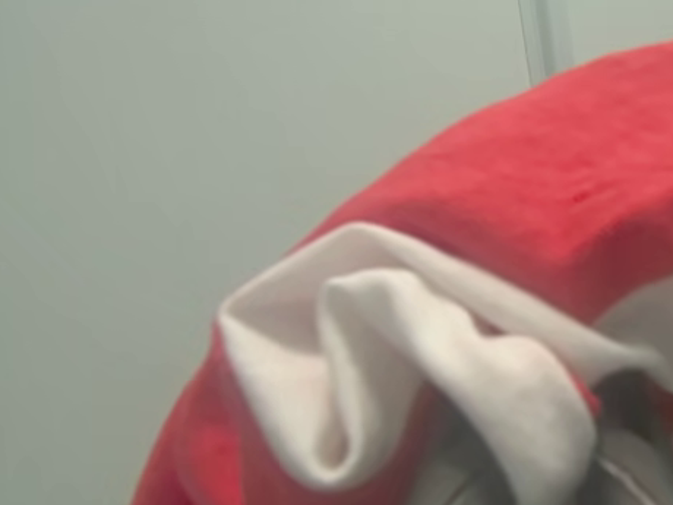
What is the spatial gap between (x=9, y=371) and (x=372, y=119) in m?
0.375

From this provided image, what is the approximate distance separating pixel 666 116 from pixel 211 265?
63.1cm

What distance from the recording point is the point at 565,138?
8.0 cm

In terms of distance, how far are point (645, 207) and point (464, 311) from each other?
0.83 inches

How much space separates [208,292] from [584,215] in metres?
0.633

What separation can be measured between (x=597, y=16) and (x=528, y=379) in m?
0.903

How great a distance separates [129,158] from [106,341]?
0.150 meters

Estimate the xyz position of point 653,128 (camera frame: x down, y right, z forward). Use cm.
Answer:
(-1.4, 3.5, 7.6)

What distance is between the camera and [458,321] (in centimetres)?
7.2

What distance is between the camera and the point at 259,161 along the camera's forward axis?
0.709 metres

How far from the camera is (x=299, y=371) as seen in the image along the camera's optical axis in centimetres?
8.6

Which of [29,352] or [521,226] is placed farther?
[29,352]

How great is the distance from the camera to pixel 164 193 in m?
0.675

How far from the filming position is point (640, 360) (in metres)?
0.067

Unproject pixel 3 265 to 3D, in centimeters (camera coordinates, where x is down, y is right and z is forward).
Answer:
(0.9, -24.1, 63.0)

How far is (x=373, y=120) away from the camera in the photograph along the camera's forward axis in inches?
29.74

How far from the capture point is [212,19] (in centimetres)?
69.1

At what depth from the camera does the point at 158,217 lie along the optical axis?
2.209 ft

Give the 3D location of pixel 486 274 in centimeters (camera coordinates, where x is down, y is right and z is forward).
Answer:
(0.2, 1.5, 7.4)
